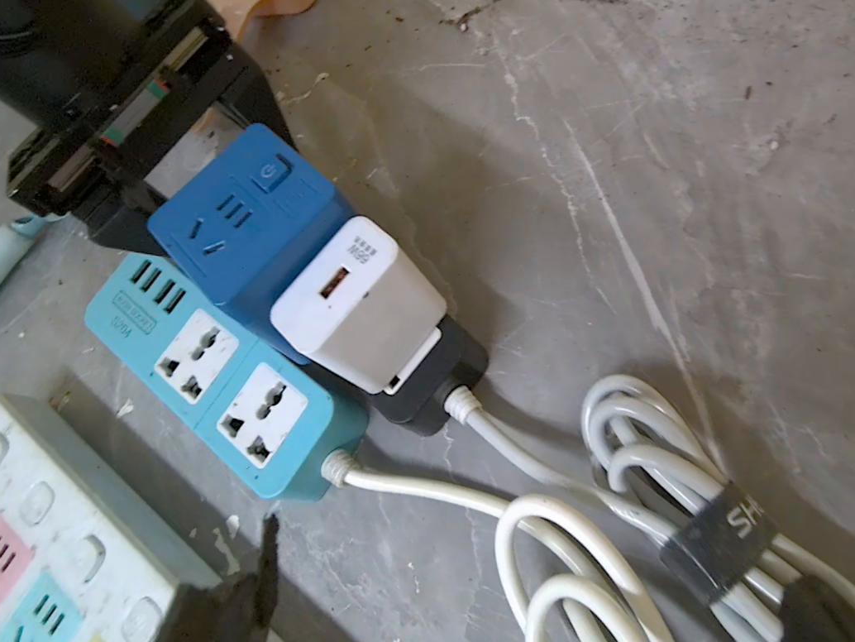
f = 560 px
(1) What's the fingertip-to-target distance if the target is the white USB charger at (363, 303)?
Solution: The Euclidean distance from the gripper fingertips to the white USB charger at (363, 303) is 12.2 centimeters.
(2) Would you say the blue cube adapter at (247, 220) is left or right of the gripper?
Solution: In the photo, the blue cube adapter at (247, 220) is found to the left of the gripper.
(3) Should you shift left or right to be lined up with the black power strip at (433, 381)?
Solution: In the photo, the black power strip at (433, 381) is found to the left of the gripper.
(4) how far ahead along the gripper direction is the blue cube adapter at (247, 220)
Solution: For the fingertips to be even with the blue cube adapter at (247, 220), the arm must advance 12.9 centimeters.
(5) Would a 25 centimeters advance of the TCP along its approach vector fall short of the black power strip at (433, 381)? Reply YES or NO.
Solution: NO.
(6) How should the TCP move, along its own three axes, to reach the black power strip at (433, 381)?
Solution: Measured from the fingertips in the gripper's frame, the black power strip at (433, 381) lies 3.4 centimeters to the left, 4.9 centimeters down and 12.9 centimeters forward.
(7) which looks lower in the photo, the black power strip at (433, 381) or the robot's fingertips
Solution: In the photo, the robot's fingertips appear lower than the black power strip at (433, 381).
